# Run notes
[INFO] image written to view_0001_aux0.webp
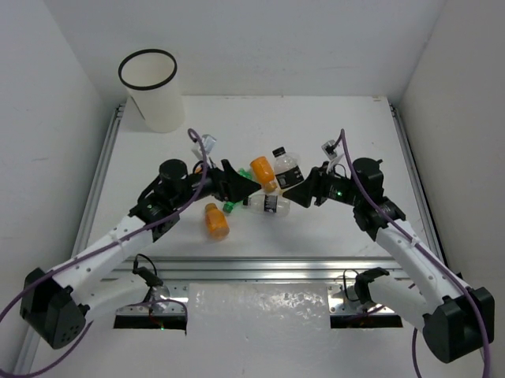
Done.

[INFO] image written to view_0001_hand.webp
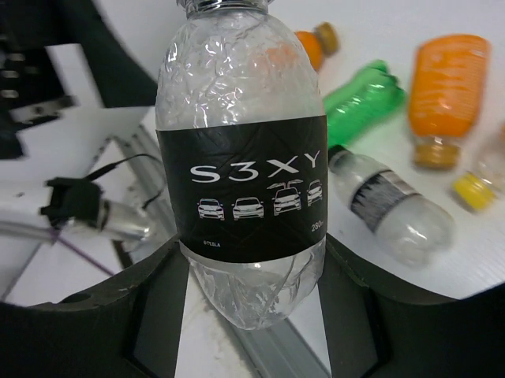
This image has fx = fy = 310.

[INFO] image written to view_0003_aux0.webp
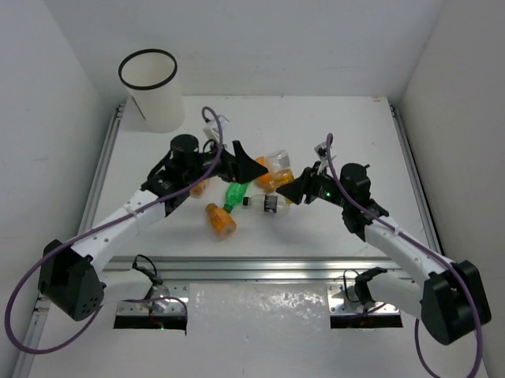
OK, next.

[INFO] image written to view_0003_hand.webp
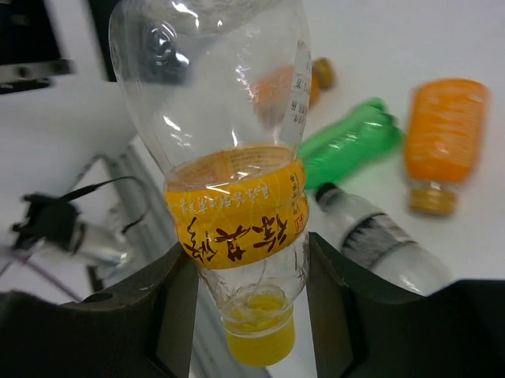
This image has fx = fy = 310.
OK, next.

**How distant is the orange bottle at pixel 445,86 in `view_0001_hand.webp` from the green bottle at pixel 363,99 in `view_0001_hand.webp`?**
8.6 centimetres

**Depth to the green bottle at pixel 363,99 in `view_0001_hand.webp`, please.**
34.8 centimetres

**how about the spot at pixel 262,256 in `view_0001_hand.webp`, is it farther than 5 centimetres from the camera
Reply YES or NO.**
YES

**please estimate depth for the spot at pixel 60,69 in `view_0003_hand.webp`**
19.8 centimetres

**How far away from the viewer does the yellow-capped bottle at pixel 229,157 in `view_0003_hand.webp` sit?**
11.2 centimetres

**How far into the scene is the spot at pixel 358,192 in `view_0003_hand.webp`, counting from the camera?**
35.2 centimetres

